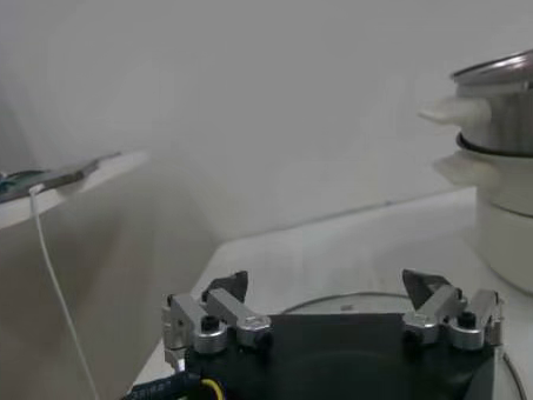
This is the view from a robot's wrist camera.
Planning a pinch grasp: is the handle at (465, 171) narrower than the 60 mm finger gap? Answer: yes
